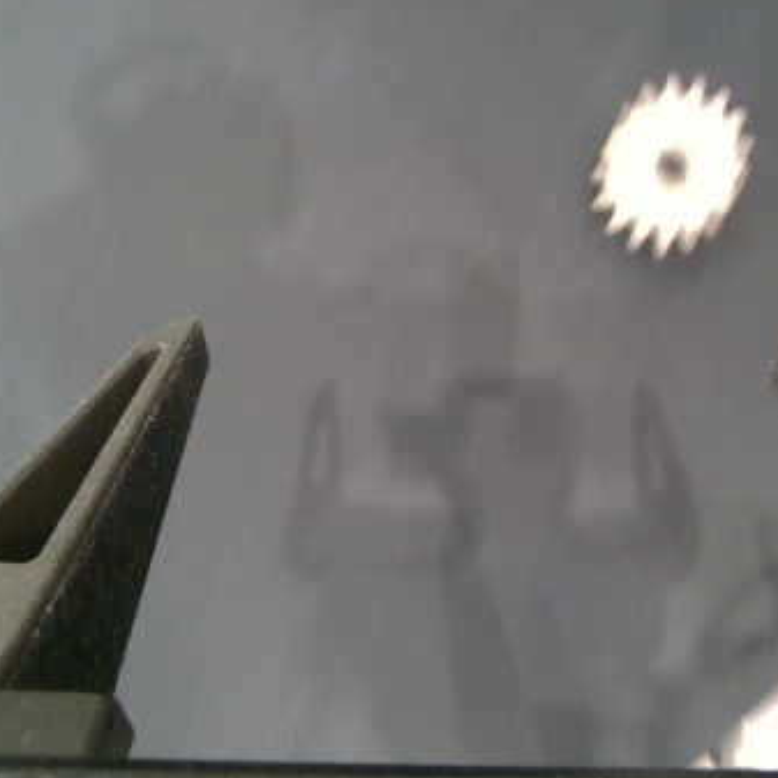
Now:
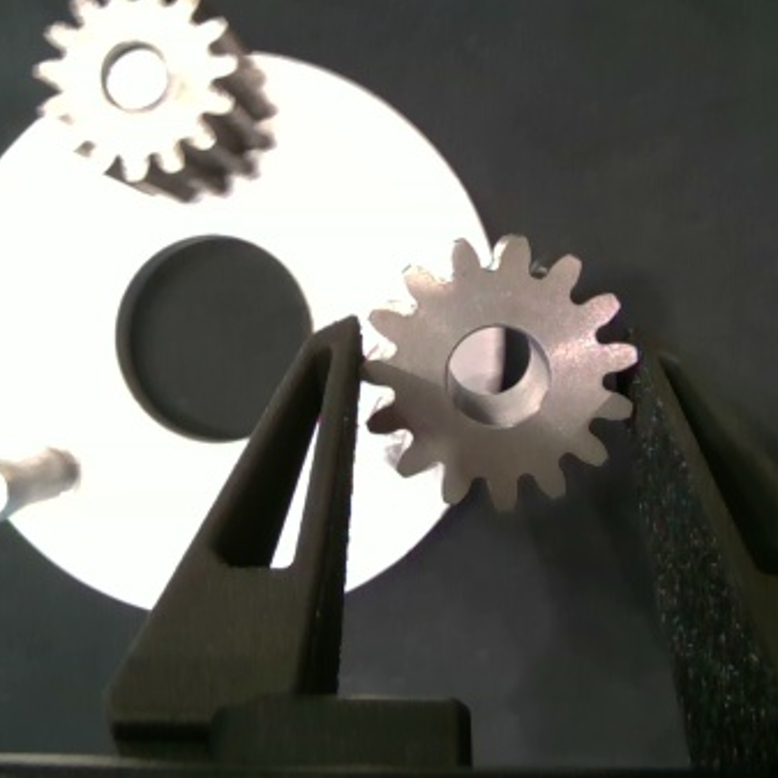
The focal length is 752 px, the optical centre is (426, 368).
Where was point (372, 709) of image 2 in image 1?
on the gripper
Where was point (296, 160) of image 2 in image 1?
out of view
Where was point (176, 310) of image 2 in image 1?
out of view
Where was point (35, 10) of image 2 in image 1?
out of view
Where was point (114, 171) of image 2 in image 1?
out of view
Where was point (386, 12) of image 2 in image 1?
out of view
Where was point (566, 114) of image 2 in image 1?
out of view
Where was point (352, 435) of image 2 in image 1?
on the gripper
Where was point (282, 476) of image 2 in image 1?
on the gripper
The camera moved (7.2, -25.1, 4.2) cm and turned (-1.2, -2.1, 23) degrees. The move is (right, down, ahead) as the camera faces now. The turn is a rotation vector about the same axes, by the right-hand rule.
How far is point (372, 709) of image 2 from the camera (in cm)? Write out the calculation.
In image 1: it moves with the camera, so can't triangulate
Depth ≈ 6.2 cm
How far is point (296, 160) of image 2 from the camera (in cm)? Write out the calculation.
In image 1: out of view, so can't triangulate
Depth ≈ 17.5 cm
